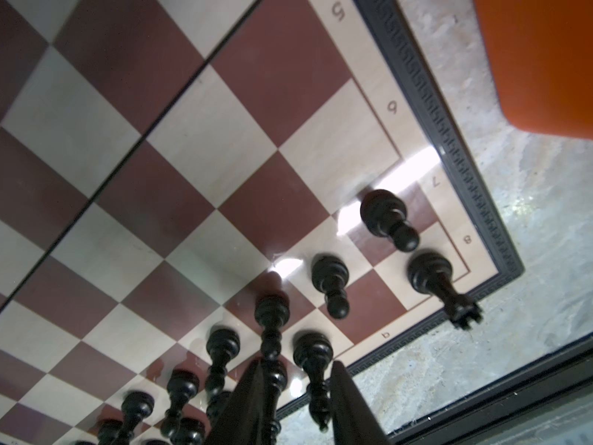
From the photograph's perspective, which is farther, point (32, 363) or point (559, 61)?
point (32, 363)

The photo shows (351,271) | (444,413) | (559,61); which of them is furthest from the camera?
(444,413)

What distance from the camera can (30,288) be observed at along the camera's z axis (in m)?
0.103

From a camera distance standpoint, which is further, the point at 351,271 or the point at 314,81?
the point at 351,271

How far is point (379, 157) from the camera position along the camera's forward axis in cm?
9.0

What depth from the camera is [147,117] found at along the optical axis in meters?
0.081

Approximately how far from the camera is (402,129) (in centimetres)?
8.7

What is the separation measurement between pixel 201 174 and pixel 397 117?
70 millimetres

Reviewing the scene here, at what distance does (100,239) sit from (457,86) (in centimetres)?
14.8

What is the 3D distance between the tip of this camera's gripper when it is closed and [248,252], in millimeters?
47

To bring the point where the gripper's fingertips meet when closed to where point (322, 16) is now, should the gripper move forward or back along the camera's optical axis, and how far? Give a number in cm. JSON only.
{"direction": "back", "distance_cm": 1.9}

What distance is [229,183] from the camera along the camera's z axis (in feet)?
0.298

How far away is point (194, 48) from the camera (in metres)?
0.075

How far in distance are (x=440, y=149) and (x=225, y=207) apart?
80 millimetres

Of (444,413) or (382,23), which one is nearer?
(382,23)

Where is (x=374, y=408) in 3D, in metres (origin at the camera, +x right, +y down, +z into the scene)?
(0.056, 0.124, 0.175)

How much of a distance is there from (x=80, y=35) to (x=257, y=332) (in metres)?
0.118

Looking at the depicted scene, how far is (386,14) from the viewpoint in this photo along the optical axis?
7.4 centimetres

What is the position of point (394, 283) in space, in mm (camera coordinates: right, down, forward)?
(44, 26, 112)

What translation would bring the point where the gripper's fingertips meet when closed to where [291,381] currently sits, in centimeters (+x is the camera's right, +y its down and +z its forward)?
(-0.1, 2.7, 4.1)

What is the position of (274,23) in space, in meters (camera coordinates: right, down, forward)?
(-0.006, -0.053, 0.074)

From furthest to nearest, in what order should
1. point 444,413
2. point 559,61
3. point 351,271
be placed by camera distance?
point 444,413 → point 351,271 → point 559,61

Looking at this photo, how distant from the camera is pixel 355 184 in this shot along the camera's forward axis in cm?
9.3

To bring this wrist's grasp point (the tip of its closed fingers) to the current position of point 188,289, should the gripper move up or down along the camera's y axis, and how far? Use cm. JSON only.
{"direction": "up", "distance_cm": 2.6}

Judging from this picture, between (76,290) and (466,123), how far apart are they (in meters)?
0.175

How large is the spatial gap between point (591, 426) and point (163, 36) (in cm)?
34.8

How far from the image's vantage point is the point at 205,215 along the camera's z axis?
9.5 centimetres
